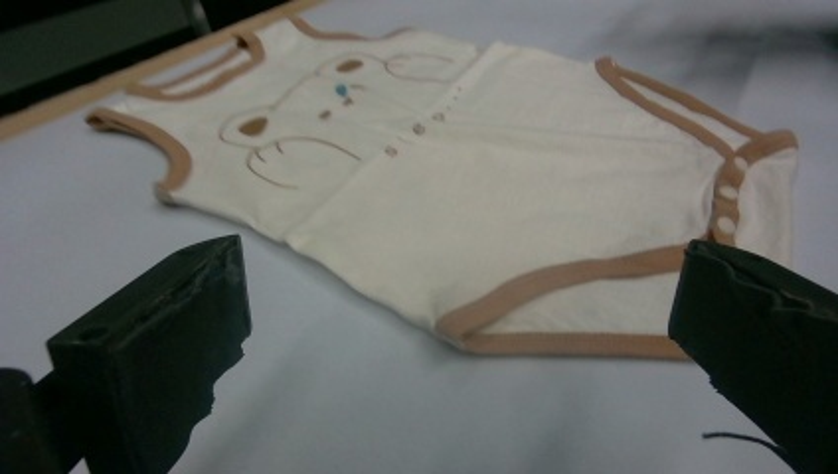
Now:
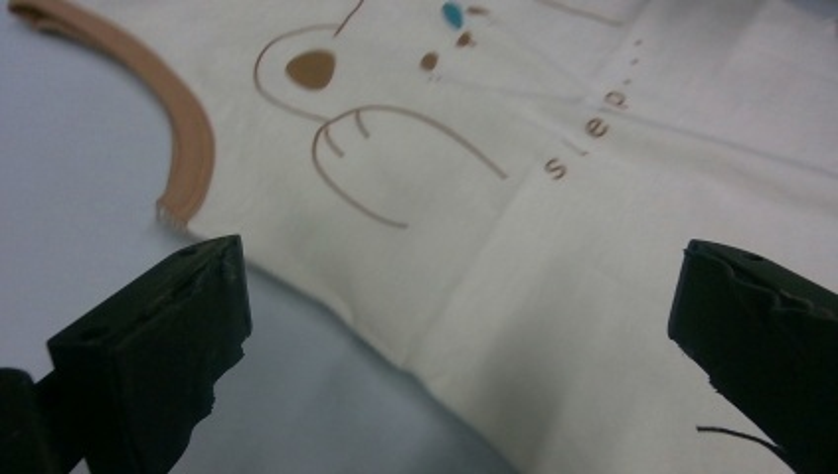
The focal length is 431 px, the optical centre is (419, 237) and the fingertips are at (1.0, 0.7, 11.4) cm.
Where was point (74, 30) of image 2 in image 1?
[119, 125]
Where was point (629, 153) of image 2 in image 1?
[439, 139]
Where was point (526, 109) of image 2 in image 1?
[378, 127]
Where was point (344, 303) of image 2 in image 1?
[252, 218]
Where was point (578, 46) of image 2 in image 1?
[418, 95]
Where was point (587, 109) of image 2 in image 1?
[416, 122]
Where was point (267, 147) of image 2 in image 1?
[222, 162]
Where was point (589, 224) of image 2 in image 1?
[406, 173]
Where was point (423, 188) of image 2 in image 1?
[310, 170]
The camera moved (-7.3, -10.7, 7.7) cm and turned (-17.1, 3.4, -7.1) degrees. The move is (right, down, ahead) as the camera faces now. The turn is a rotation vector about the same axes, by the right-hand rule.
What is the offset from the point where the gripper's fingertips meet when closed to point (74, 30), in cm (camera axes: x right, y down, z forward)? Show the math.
In image 1: (119, 125)
Lens distortion: small
Without the rotation = (119, 125) rotated by (17.1, -3.4, 7.1) degrees = (56, -88)
Shift in y = -88 − 30 = -118 px
Pixels from centre = -88 − 237 = -325 px
Depth = (focal length × move down − pixels from centre × move ahead) ÷ shift = (431 × (-10.7) − (-325) × 7.7) ÷ (-118) = (-4611.7 − (-2502.5)) ÷ (-118) = -2109.2 ÷ (-118) = 17.9 cm
Right of the camera ≈ -14.5 cm
Down from the camera ≈ -8.7 cm
From the fingertips = (right, down, depth) − fingertips = (-14.5, -8.7, 17.9) − (1.0, 0.7, 11.4) = (-15.5, -9.4, 6.5) cm
If I closed now, would that point be between the fingertips? no
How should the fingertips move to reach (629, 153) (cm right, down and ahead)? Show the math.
In image 1: (439, 139)
Lens distortion: small
Without the rotation = (439, 139) rotated by (17.1, -3.4, 7.1) degrees = (436, -8)
Shift in x = 436 − 629 = -193 px
Pixels from centre = 436 − 419 = 17 px
Depth = (focal length × move right − pixels from centre × move ahead) ÷ shift = (431 × (-7.3) − 17 × 7.7) ÷ (-193) = (-3146.3 − 130.9) ÷ (-193) = -3277.2 ÷ (-193) = 17.0 cm
Right of the camera = (x − centre x) × depth ÷ focal length = (629 − 419) × 17.0 ÷ 431 = 8.3 cm
Down from the camera = (y − centre y) × depth ÷ focal length = (153 − 237) × 17.0 ÷ 431 = -3.3 cm
From the fingertips = (right, down, depth) − fingertips = (8.3, -3.3, 17.0) − (1.0, 0.7, 11.4) = (7.3, -4.0, 5.6) cm
If I closed now, would that point be between the fingertips? no
